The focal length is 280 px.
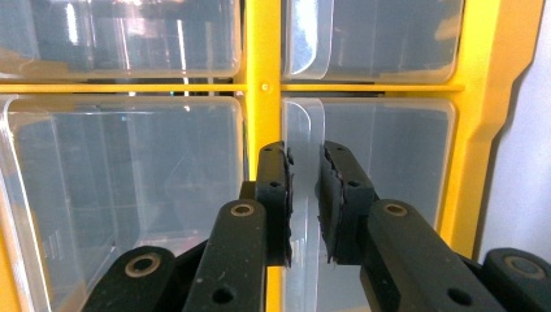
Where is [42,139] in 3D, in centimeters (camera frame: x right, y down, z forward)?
(-6.6, -0.5, 7.9)

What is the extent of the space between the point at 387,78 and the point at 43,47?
107 mm

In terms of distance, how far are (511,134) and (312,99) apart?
4.01 inches

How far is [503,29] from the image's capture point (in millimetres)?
110

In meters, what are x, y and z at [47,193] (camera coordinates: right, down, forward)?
(-0.068, 0.011, 0.083)

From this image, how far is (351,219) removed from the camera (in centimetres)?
7.4

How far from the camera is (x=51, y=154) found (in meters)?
0.08

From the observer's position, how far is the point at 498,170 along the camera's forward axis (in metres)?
0.13

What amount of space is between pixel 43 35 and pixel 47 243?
0.200 feet

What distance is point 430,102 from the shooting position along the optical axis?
12.3 centimetres

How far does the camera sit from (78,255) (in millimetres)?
92

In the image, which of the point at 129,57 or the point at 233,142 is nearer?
the point at 129,57

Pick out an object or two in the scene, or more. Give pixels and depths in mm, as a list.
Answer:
- yellow divider (261, 98): 103 mm

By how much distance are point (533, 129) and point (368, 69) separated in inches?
3.19

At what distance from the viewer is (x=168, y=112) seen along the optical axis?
0.340 feet

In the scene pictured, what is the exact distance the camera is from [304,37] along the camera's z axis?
98 millimetres

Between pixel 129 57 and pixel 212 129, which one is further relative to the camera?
pixel 212 129
